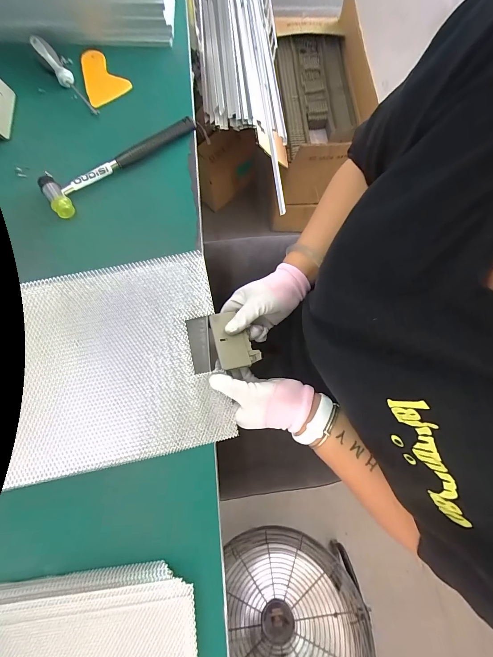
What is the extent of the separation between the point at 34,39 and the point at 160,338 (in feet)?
1.660

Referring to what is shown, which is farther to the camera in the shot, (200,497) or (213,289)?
(213,289)

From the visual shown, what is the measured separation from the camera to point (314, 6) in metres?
1.217

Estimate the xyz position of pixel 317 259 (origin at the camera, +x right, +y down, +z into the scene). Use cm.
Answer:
(10.0, -9.8, 40.9)

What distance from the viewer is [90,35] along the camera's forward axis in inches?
18.28

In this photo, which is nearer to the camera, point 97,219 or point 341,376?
point 341,376

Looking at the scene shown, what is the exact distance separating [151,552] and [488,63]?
54.1cm

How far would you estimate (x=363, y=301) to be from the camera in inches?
10.43

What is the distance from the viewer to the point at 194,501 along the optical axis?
1.336ft

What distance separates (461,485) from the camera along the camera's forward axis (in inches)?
7.92

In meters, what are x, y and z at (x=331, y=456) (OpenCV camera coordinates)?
(0.104, 0.156, 0.354)

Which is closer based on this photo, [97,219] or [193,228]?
[97,219]

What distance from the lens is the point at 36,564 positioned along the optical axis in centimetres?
33.6

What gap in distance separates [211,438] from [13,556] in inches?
10.33

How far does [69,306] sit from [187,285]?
15.9 cm

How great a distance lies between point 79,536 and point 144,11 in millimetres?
746

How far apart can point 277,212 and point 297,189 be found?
14.8 centimetres

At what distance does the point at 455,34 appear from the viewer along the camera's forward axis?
202mm

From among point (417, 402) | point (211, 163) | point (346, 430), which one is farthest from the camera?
point (211, 163)

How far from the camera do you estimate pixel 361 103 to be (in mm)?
976

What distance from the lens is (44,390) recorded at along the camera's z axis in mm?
380

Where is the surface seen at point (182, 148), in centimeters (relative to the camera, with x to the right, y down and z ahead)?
(-9.7, -27.3, 43.9)

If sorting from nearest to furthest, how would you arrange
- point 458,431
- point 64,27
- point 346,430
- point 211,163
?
1. point 458,431
2. point 346,430
3. point 64,27
4. point 211,163
